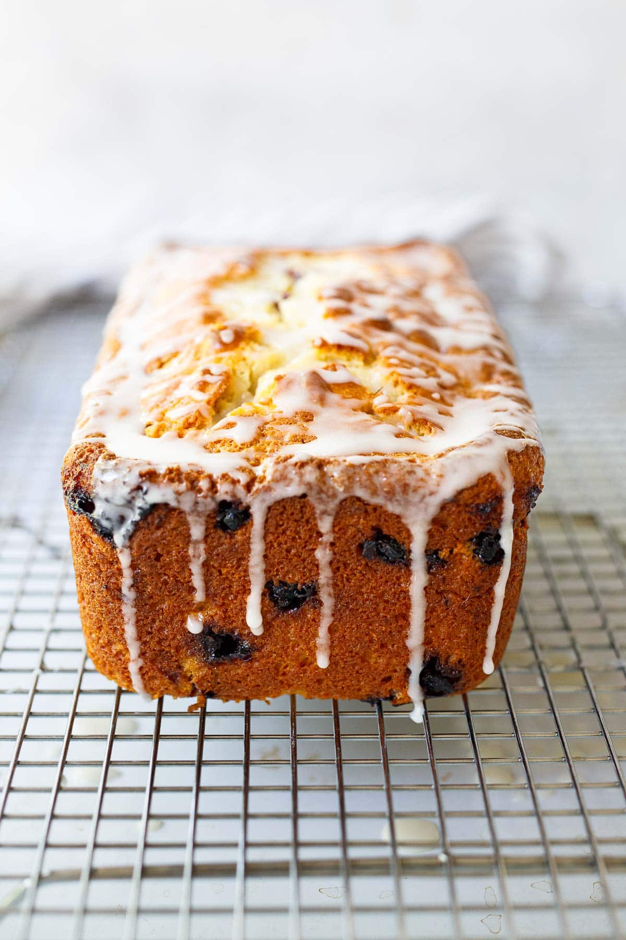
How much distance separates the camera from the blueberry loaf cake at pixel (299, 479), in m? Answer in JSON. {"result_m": 0.329}
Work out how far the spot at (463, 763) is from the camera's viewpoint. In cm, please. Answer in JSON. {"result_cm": 34.1}
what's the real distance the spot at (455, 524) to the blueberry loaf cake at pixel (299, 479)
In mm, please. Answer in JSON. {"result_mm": 40}
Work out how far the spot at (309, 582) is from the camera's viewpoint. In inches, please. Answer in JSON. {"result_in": 13.4}
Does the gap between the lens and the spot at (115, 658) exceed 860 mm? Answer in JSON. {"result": false}
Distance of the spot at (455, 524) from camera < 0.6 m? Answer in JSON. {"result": true}
